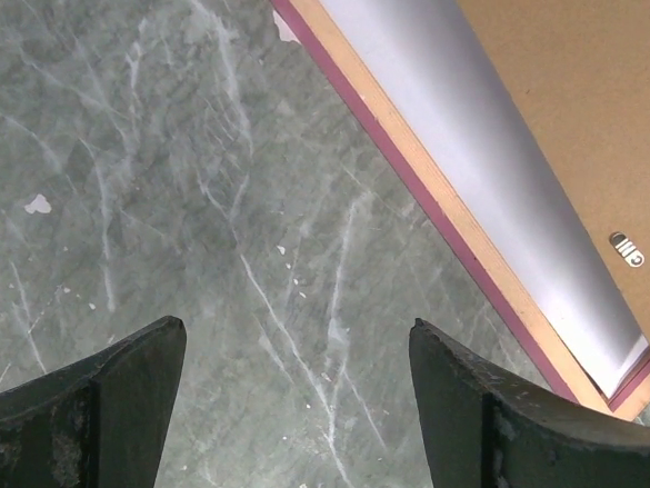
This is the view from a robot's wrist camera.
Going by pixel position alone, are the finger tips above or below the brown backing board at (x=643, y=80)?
Below.
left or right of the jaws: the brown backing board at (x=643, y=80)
Right.
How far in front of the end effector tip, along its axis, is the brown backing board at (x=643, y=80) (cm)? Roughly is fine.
14 cm.
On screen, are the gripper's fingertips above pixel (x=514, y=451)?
Yes.
